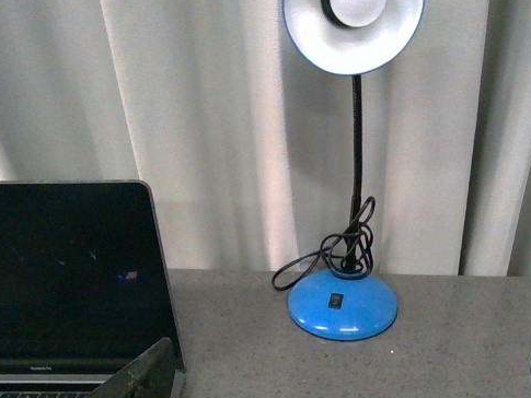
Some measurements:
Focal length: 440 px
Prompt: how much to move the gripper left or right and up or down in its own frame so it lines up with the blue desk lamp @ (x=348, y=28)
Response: 1.0in to the right; 2.0in up

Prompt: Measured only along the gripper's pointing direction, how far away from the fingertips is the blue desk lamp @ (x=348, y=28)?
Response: ~13.9in

